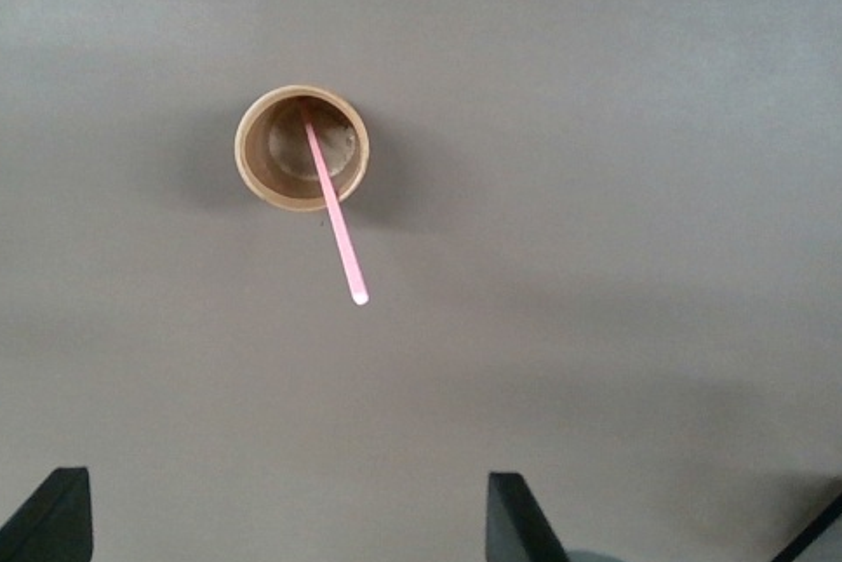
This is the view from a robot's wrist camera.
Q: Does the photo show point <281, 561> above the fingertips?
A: no
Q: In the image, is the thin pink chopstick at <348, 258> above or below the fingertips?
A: above
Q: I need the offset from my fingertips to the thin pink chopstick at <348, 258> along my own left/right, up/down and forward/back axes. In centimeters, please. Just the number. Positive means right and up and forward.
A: [1.7, 2.7, 20.9]
